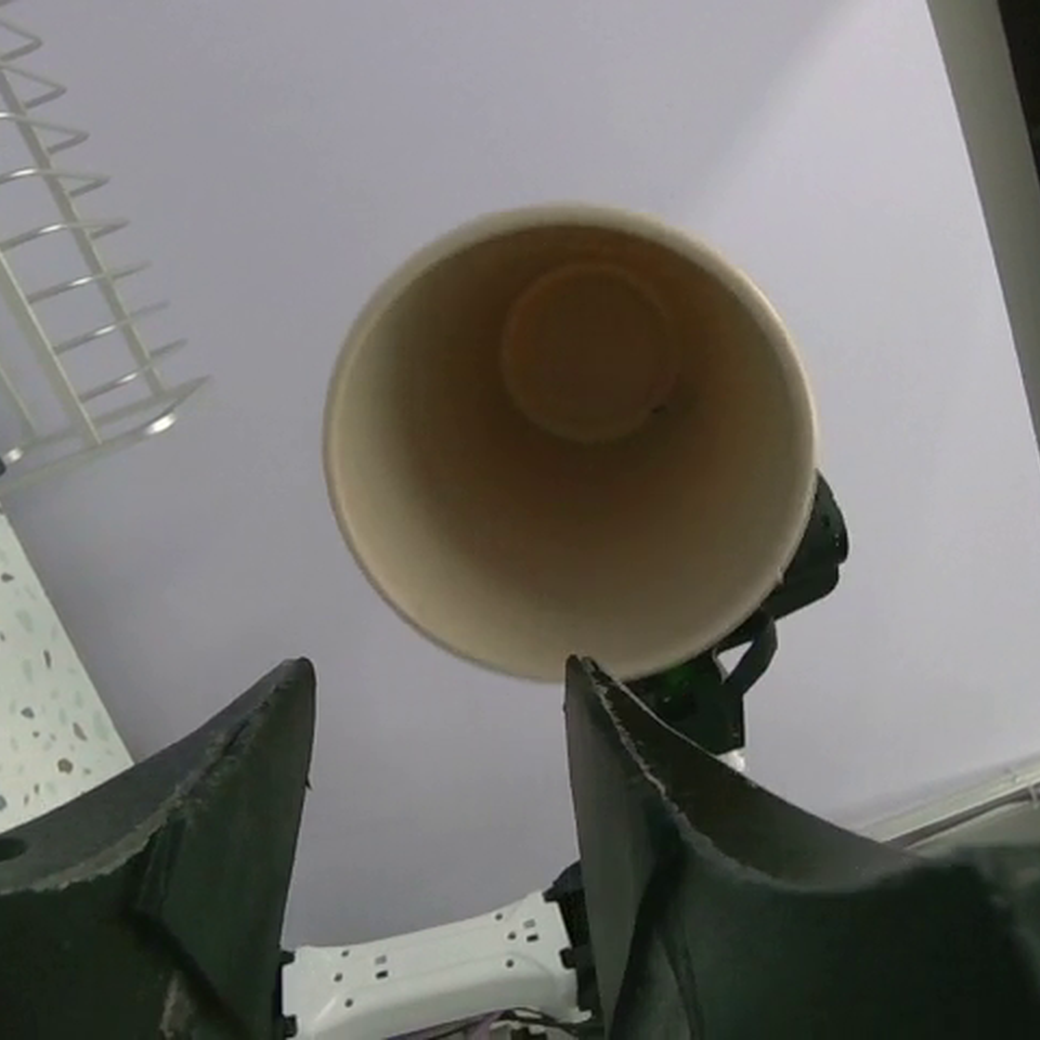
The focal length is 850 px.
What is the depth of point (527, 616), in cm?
17.9
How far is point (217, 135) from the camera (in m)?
0.737
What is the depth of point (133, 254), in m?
0.751
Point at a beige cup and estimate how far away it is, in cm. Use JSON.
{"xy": [573, 427], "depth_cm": 25.0}
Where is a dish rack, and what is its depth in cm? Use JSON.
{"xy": [24, 323], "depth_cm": 45.8}
